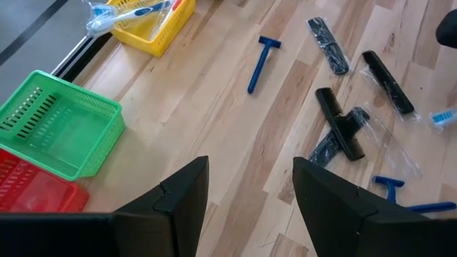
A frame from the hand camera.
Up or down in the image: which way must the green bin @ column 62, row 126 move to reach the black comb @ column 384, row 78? up
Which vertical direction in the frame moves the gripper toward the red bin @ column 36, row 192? down
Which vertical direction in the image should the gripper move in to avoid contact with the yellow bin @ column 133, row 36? down
